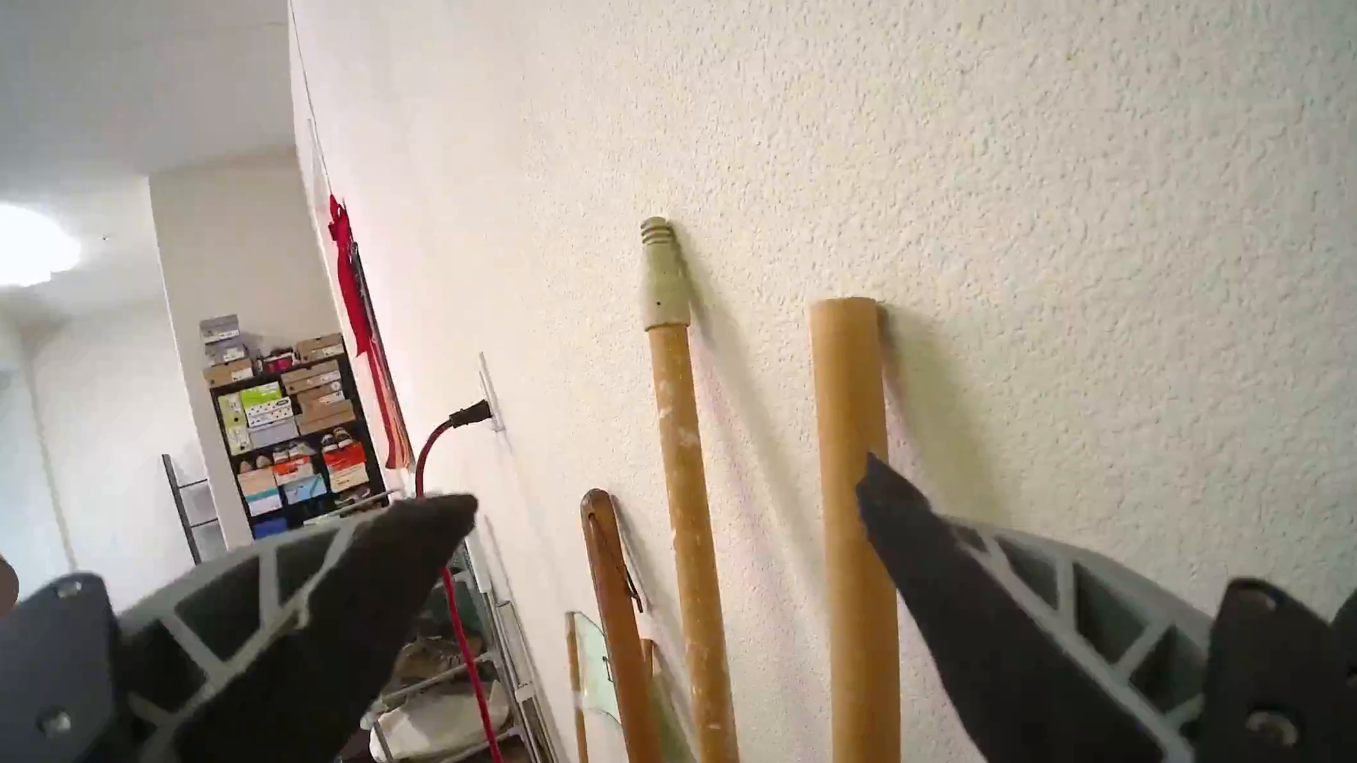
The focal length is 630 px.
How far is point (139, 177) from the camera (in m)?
3.343
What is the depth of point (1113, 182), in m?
0.185
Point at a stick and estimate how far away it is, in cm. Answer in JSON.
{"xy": [839, 326], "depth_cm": 26.5}
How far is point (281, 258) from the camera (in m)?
3.556
